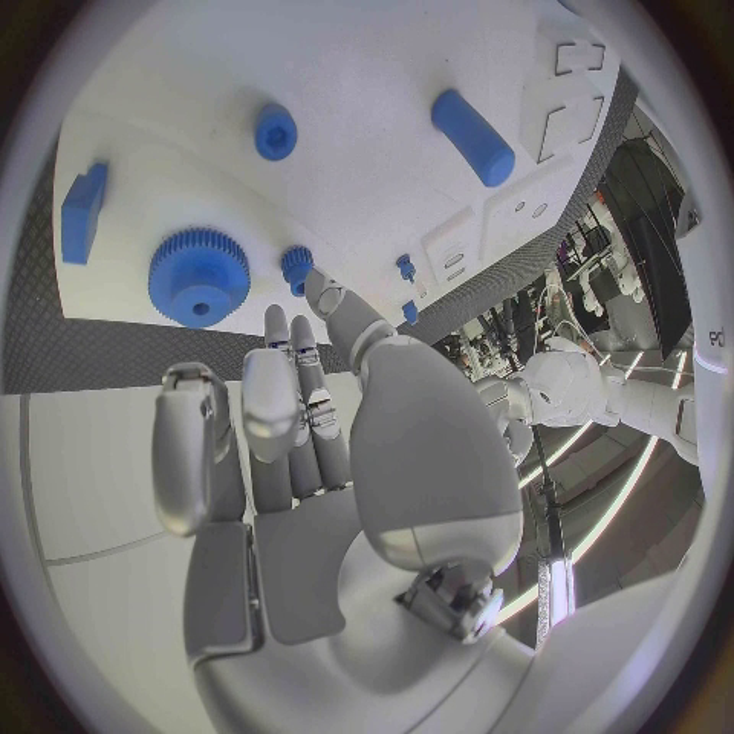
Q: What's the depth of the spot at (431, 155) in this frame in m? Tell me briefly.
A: 0.097 m.
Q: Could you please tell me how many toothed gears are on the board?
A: There are two toothed gears on the board.
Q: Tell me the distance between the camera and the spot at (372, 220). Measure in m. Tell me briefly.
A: 0.133 m, roughly.
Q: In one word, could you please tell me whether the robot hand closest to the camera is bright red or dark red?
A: Grey
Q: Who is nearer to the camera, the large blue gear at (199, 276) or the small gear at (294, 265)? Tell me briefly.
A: The large blue gear, by the look of it.
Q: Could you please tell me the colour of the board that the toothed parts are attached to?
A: The board is white.
